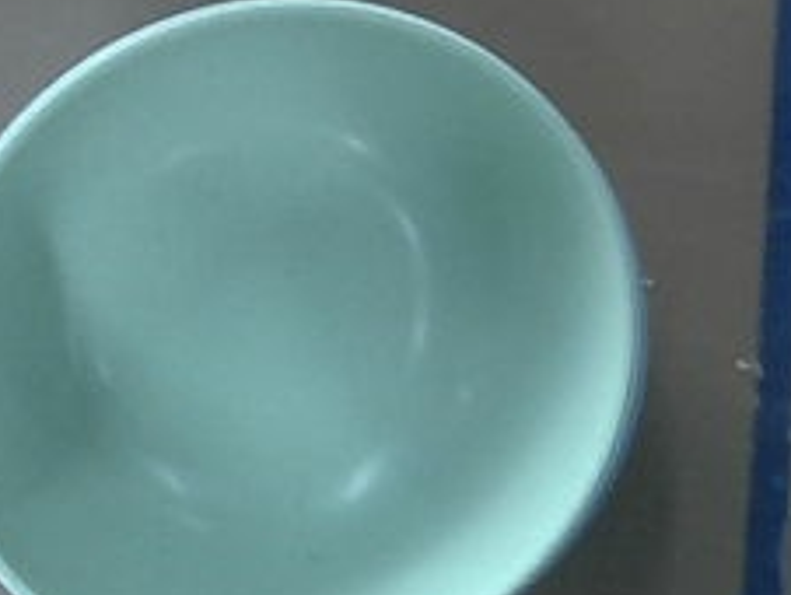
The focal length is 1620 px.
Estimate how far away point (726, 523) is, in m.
0.39
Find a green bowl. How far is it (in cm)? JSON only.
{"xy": [267, 348], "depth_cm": 36.7}
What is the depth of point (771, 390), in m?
0.38
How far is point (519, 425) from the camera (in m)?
0.35
